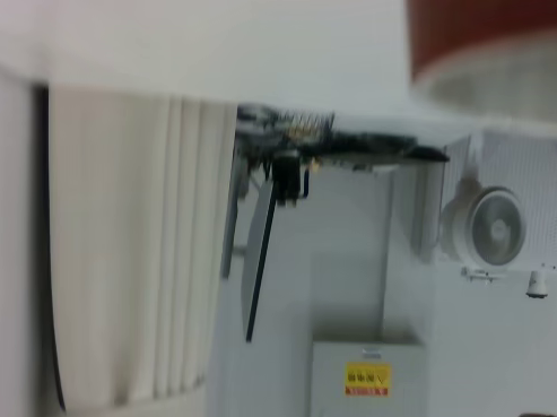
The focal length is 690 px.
Q1. Width of the yellow warning label please.
A1. 0.10 meters.

Q2. i need the depth for the yellow warning label
A2. 2.15 meters.

Q3. What does the yellow warning label measure lengthwise?
A3. 0.14 meters.

